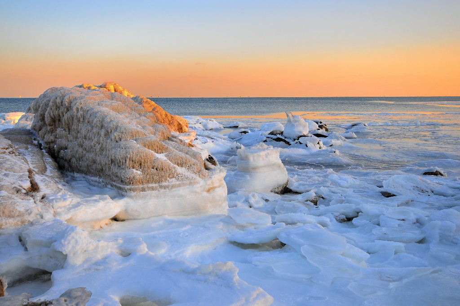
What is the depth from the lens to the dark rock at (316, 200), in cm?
569.9
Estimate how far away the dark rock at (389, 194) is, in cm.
605.5
